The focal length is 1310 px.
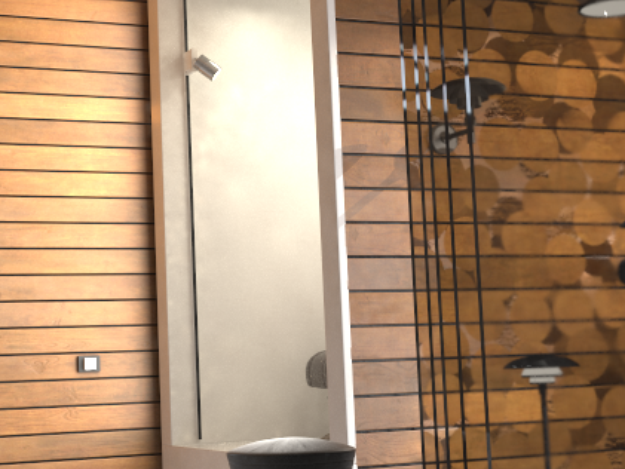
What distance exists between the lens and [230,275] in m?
6.90

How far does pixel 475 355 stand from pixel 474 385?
0.18 feet

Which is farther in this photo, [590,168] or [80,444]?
[80,444]

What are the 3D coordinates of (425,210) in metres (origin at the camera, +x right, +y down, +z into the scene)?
(0.22, -0.05, 2.59)

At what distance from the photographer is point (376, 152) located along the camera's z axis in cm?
520

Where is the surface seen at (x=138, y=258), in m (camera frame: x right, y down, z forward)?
(-0.91, 0.13, 6.86)

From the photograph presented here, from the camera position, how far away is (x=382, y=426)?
5.08 metres

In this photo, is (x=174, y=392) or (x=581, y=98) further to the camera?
(x=174, y=392)

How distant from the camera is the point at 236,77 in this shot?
23.1 ft

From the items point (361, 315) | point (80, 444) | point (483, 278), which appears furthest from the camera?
point (80, 444)

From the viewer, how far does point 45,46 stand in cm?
675

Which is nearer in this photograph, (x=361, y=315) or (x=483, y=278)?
(x=483, y=278)

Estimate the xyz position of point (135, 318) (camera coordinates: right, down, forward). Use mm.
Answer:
(-923, 438, 6822)

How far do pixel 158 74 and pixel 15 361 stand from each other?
5.44ft

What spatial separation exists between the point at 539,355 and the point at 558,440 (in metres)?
0.16

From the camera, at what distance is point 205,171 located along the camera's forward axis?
6.90 meters

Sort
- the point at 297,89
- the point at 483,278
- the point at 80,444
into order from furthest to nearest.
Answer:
1. the point at 297,89
2. the point at 80,444
3. the point at 483,278

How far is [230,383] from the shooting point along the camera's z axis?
6830mm

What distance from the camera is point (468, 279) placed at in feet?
8.21

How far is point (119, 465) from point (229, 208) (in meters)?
1.45

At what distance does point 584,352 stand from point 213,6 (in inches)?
191

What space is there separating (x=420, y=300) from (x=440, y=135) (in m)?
0.33

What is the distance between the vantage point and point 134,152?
6.92 metres
